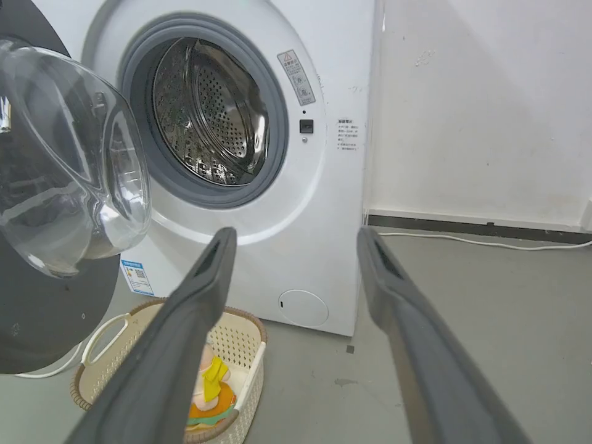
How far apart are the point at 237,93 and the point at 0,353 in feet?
2.523

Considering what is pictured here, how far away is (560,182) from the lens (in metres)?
0.893

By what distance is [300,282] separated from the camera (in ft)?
2.071

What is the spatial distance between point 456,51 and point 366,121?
580mm

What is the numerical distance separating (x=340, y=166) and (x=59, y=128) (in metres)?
0.367

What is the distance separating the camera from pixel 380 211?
108.4cm

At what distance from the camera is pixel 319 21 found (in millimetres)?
393

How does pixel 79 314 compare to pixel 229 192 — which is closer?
pixel 79 314

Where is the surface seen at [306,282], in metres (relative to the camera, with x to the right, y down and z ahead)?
(0.022, 0.124, 0.626)

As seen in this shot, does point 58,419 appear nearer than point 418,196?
Yes

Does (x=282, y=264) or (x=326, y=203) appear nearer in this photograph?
(x=326, y=203)

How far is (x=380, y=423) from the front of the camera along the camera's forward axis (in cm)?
54.4

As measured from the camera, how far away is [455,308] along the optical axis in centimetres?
77.2

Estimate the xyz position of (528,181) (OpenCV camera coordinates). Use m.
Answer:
(0.704, -0.123, 0.915)

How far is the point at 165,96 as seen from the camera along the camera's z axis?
0.653m

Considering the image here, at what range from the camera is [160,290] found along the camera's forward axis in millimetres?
781

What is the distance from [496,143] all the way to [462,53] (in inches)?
10.91

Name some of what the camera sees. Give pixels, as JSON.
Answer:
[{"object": "glass bowl", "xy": [55, 154]}]
